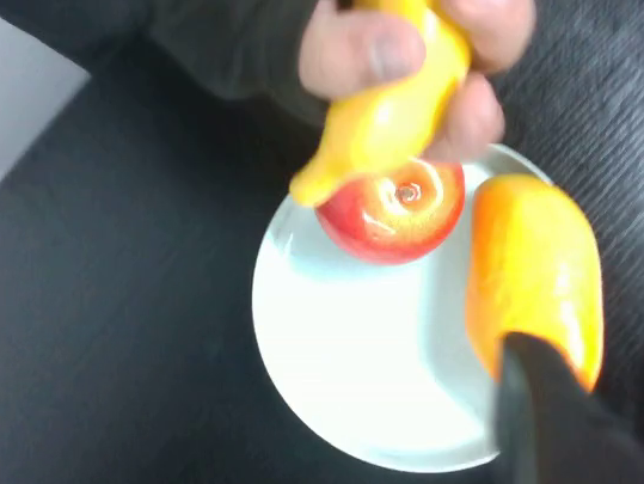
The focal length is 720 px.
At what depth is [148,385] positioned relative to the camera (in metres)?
0.45

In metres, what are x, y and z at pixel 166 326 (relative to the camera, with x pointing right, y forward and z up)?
(-0.097, 0.452, -0.053)

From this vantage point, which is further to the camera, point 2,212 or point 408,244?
point 2,212

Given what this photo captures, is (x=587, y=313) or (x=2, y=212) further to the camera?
(x=2, y=212)

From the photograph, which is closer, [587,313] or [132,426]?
[587,313]

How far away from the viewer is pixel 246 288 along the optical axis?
43.9 cm

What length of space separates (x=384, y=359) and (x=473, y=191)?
104 mm

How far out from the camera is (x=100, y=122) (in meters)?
0.49

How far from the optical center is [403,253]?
35.0 cm

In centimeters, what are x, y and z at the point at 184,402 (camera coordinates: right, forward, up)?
(-8.4, 44.2, -9.8)

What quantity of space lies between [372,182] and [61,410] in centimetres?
27.0

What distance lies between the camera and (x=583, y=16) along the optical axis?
0.40 metres

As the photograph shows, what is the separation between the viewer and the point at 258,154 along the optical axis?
1.470 ft

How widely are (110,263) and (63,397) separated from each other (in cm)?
9.1

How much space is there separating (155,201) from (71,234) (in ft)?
0.21

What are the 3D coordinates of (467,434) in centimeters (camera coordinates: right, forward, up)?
(7.7, 38.2, -10.1)

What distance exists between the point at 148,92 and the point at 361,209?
0.693 feet

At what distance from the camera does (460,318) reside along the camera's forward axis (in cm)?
39.3

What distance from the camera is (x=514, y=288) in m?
0.33

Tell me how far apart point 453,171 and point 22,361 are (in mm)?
315

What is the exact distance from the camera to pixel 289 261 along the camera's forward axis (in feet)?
1.37
